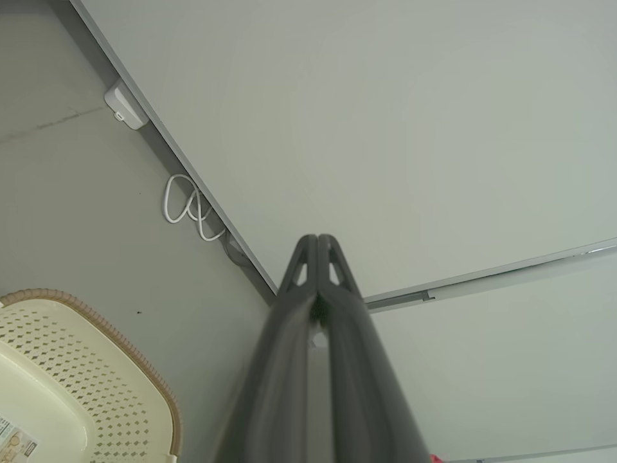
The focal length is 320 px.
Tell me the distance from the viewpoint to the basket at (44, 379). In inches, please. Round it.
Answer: around 17 inches
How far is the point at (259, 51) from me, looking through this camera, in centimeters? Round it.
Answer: around 58 centimeters
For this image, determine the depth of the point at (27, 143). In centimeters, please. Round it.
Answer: around 50 centimeters
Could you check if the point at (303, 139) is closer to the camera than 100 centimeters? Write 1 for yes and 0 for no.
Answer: 1
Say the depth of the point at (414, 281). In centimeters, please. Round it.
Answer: around 86 centimeters
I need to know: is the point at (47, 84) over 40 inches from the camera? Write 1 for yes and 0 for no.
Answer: 0
